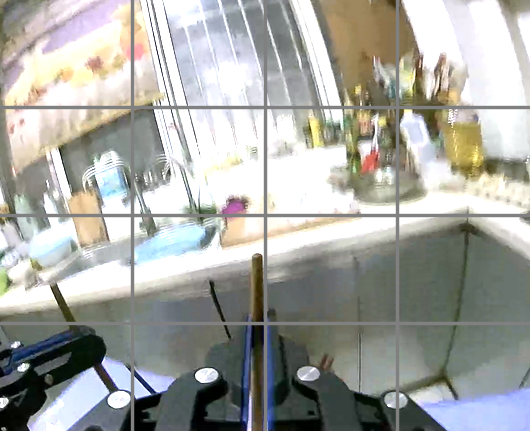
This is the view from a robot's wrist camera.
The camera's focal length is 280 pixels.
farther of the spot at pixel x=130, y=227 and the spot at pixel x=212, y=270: The spot at pixel x=130, y=227.
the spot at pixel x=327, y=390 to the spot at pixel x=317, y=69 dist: 130.4 centimeters.
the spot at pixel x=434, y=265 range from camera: 69.8 centimeters.
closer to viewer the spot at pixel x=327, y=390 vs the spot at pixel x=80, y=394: The spot at pixel x=327, y=390.
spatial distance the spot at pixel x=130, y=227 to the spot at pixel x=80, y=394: 88.1 centimeters.
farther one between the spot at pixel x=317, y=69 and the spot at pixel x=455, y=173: The spot at pixel x=317, y=69.
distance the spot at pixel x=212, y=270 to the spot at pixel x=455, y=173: 81.0 centimeters.
